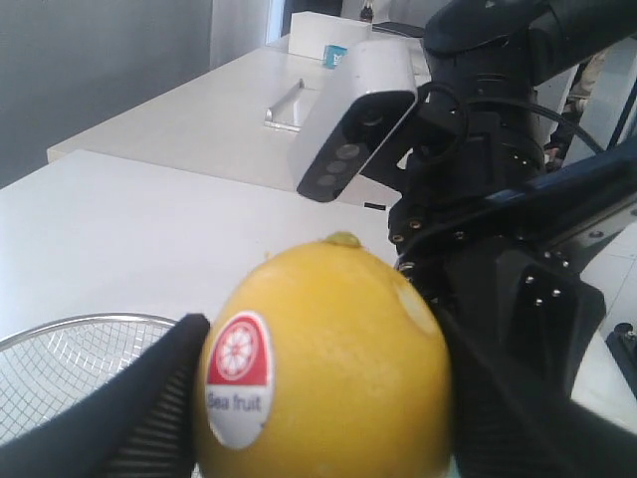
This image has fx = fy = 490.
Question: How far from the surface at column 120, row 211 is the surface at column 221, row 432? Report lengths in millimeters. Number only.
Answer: 642

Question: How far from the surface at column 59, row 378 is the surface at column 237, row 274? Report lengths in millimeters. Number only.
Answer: 230

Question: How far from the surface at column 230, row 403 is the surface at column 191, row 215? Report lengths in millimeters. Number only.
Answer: 621

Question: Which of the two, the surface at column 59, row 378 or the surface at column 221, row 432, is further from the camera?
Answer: surface at column 59, row 378

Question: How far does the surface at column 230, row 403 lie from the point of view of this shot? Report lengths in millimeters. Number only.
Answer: 84

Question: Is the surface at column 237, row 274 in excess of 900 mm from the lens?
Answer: No

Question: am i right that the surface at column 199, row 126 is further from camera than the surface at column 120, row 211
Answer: Yes

